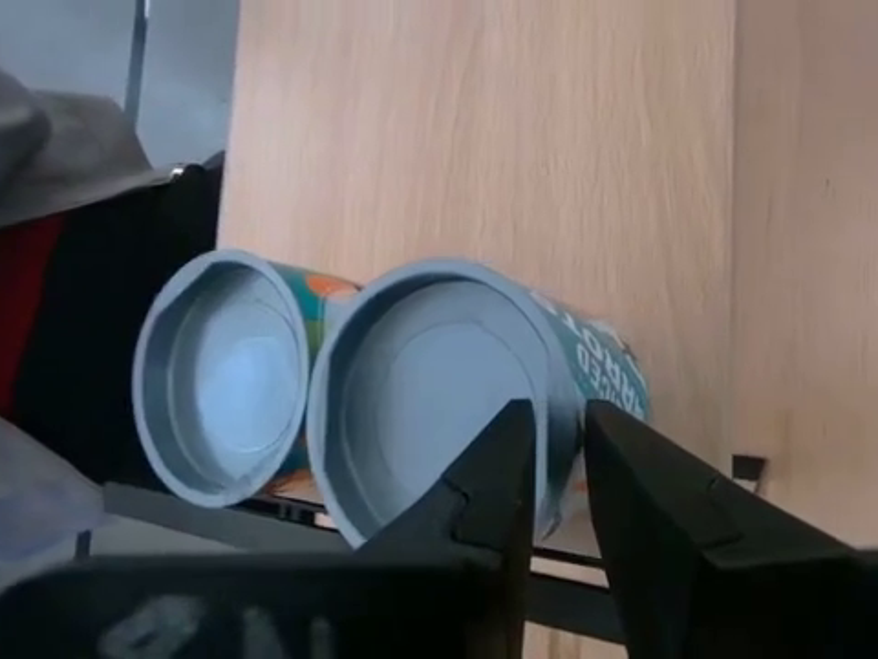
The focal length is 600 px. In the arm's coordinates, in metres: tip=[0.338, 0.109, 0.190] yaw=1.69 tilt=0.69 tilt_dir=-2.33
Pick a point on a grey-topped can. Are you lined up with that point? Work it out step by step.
Grey-topped can: at (423, 396)
Going straight down, the gripper lands at: (571, 432)
Gap right in the picture ≈ -0.026 m
Gap up in the picture ≈ 0.007 m
Picture right, in the arm's axes = (cos(yaw), sin(yaw)) = (cos(1.69), sin(1.69)) = (-0.119, 0.993)
Picture up, in the arm's axes = (-sin(yaw), cos(yaw)) = (-0.993, -0.119)
Move = gap right · picture right + gap up · picture up = -0.026 · (-0.119, 0.993) + 0.007 · (-0.993, -0.119) = (-0.004, -0.027) m
Target = tip + move = (0.338, 0.109) + (-0.004, -0.027) = (0.334, 0.082) m
Distance to move = √((-0.004)² + (-0.027)²) = 0.027 m
Lined up (within 0.02 m)? 0.027 ≥ 0.02, so no
